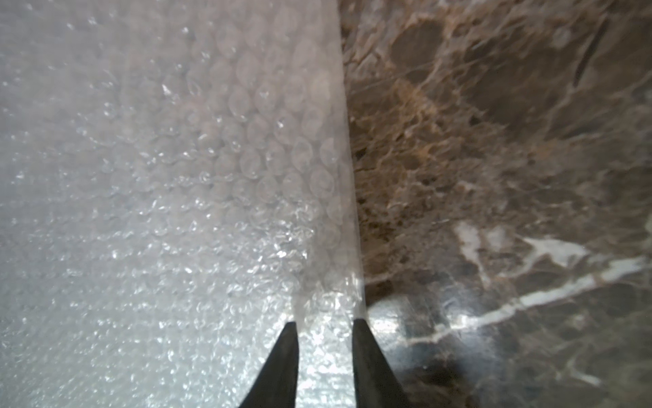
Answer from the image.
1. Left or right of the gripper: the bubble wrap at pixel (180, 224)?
left
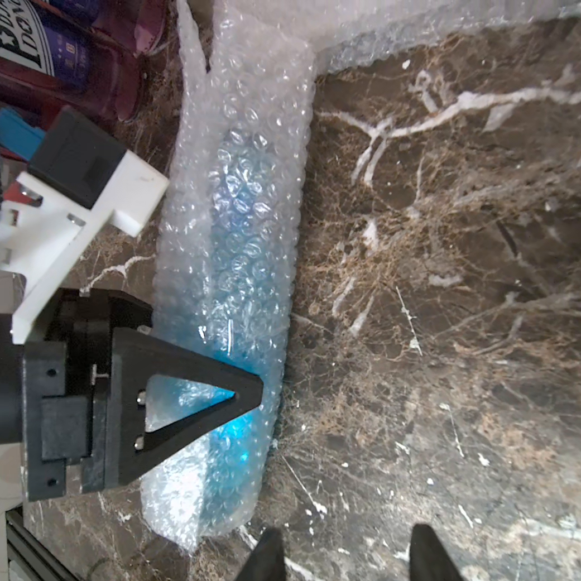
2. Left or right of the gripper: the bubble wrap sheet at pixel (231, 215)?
left
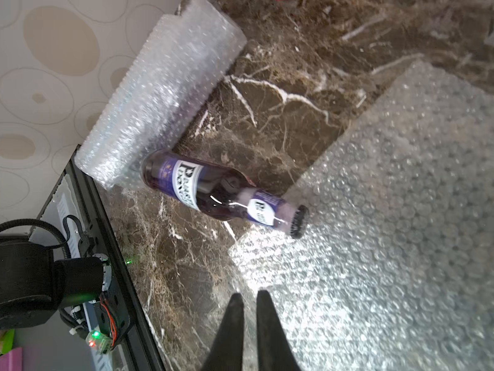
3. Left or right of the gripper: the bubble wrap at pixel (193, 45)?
left
